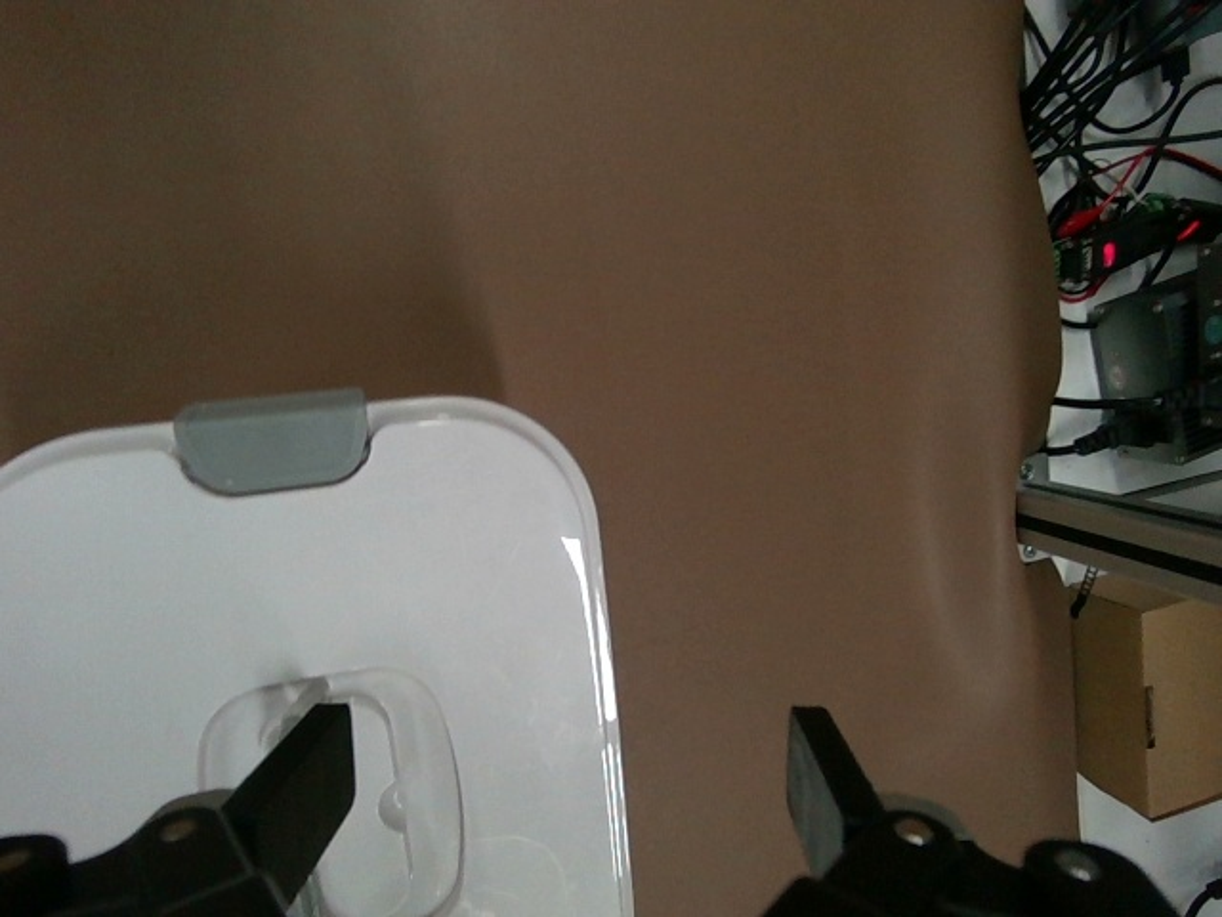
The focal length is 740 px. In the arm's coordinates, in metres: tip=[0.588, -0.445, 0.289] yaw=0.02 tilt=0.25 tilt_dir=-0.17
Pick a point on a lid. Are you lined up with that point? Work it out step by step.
Lid: pixel (422, 591)
Where the gripper would land: (505, 576)
Error right in the picture ≈ -0.033 m
Error up in the picture ≈ -0.003 m
Picture right, in the arm's axes = (cos(yaw), sin(yaw)) = (cos(0.02), sin(0.02)) = (1.000, 0.020)
Picture up, in the arm's axes = (-sin(yaw), cos(yaw)) = (-0.020, 1.000)
Move = error right · picture right + error up · picture up = -0.033 · (1.000, 0.020) + (-0.003) · (-0.020, 1.000) = (-0.033, -0.004) m
New position = tip + move = (0.588, -0.445) + (-0.033, -0.004) = (0.555, -0.449) m
Length of the move = √((-0.033)² + (-0.004)²) = 0.033 m
Lined up (within 0.02 m)? 0.033 ≥ 0.02, so no
